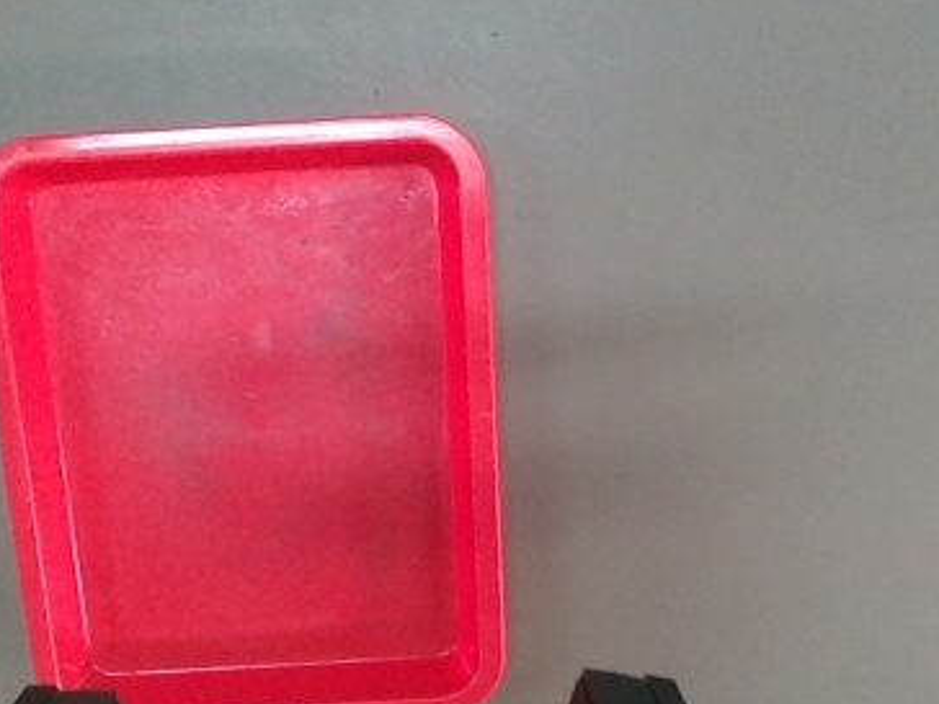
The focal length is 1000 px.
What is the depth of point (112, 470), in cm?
56.5
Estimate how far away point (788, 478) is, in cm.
57.6
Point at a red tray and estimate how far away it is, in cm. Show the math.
Location: (238, 323)
Endpoints: (0, 440), (494, 413)
Apparent size = √((494 - 0)² + (440 - 413)²) = 495 px
Actual size ≈ 26.5 cm
Distance from the camera = focal length · actual size / apparent size = 1000 · 26.5 / 495 = 53.5 cm
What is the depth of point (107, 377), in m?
0.553
